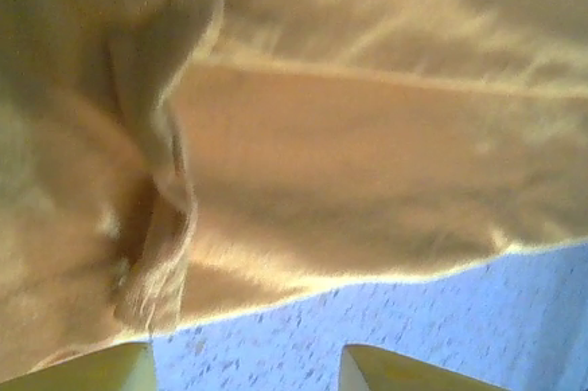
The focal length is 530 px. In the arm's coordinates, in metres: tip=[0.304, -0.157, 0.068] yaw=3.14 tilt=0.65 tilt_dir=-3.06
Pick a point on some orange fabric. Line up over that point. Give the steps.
Orange fabric: at (133, 97)
Spot straight below the gripper: (152, 276)
Gap right in the image ≈ 0.000 m
Gap up in the image ≈ 0.041 m
Image right, in the arm's axes = (cos(yaw), sin(yaw)) = (cos(3.14), sin(3.14)) = (-1.000, 0.002)
Image up, in the arm's axes = (-sin(yaw), cos(yaw)) = (-0.002, -1.000)
Move = gap right × image right + gap up × image up = 0.000 × (-1.000, 0.002) + 0.041 × (-0.002, -1.000) = (0.000, -0.041) m
Goal = tip + move = (0.304, -0.157) + (0.000, -0.041) = (0.304, -0.198) m
Length of the move = √(0.000² + (-0.041)²) = 0.041 m
Lined up before moving (within 0.02 m)? 0.041 ≥ 0.02, so no
